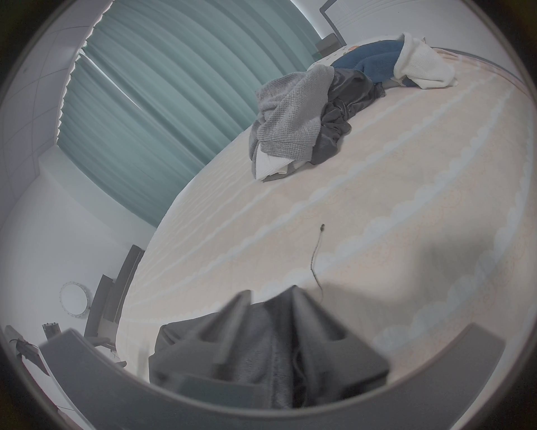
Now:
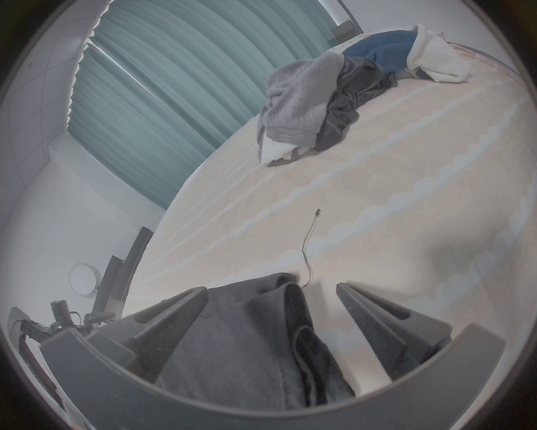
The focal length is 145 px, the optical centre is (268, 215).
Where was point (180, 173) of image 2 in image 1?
[170, 189]
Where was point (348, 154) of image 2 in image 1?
[345, 166]
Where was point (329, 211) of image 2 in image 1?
[334, 225]
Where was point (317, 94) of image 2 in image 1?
[311, 107]
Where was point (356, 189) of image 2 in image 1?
[358, 202]
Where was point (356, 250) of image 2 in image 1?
[366, 264]
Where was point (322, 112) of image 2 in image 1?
[316, 125]
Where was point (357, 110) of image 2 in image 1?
[349, 121]
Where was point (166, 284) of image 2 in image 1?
[162, 307]
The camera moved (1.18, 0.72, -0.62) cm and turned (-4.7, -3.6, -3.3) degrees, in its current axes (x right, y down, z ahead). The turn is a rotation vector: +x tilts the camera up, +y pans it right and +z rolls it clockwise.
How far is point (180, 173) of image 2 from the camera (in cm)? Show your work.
In image 1: (170, 189)
Lens distortion: too large to triangulate
Depth ≈ 171.4 cm
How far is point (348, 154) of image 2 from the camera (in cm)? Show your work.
In image 1: (345, 166)
Lens distortion: too large to triangulate
Depth ≈ 16.0 cm
